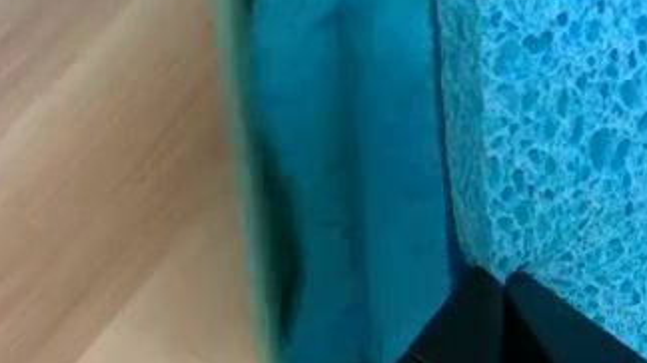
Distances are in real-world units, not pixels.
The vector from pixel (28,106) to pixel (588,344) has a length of 128 mm.
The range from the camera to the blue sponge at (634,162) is 99 mm.
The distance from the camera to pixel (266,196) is 153 mm.
